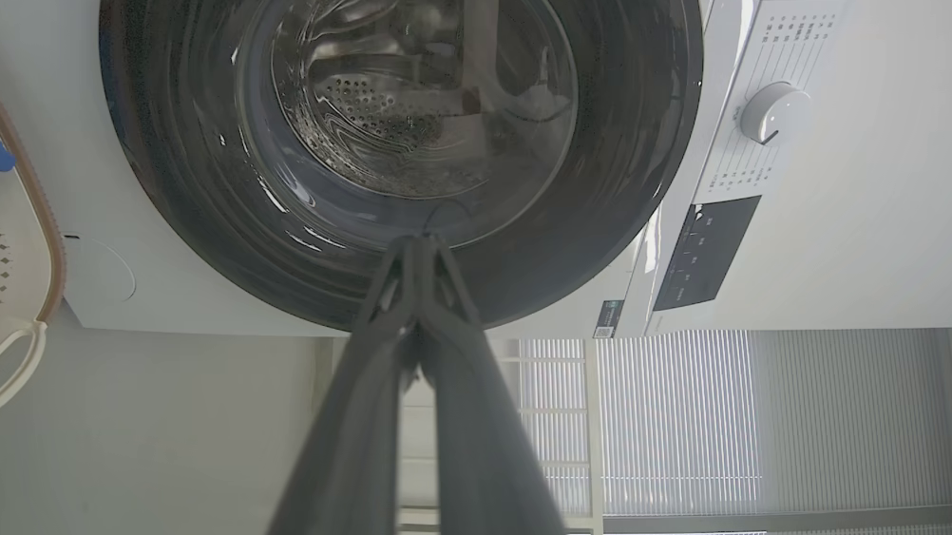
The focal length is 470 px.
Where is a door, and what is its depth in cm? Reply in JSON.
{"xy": [157, 134], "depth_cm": 40.4}
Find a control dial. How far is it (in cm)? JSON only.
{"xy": [772, 112], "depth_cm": 42.2}
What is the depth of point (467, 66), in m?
0.44
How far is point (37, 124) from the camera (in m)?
0.44
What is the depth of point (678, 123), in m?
0.39
